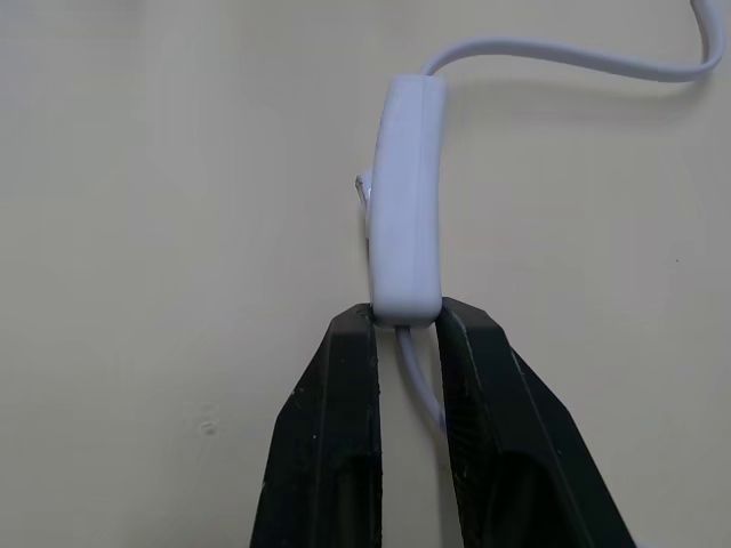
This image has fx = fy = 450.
- Does the camera see the spot at 316,412 from a shorter distance than the switch @ 407,216? Yes or no?
- Yes
- Does the camera see the spot at 499,434 from a shorter distance than the spot at 342,249? Yes or no?
- Yes
- Does the camera see the spot at 433,410 from a shorter distance than the spot at 374,370? Yes or no?
- No
- Does the camera see the spot at 436,444 from a shorter distance than the spot at 491,459? Yes or no?
- No
- Find the distance between the spot at 316,412 and the switch @ 407,216. Report lengths in centimetres. Roughly is fine. Tell me briefly.
- Around 5 centimeters.
